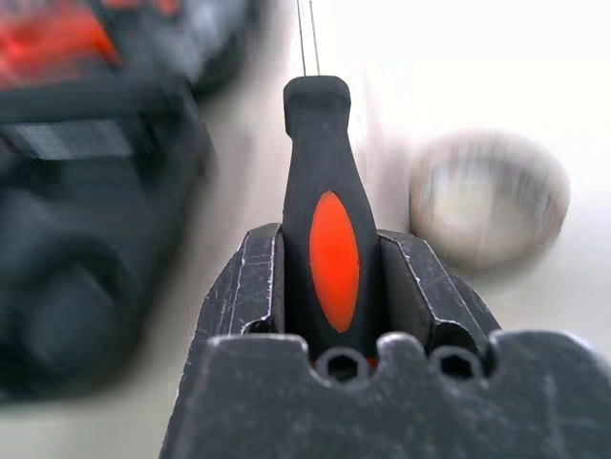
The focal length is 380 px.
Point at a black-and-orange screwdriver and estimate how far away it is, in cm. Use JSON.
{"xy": [329, 230], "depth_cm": 8.2}
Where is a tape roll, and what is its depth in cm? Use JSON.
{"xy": [489, 196], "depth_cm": 13.4}
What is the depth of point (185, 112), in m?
0.153
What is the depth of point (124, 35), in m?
0.193
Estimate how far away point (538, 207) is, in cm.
12.8
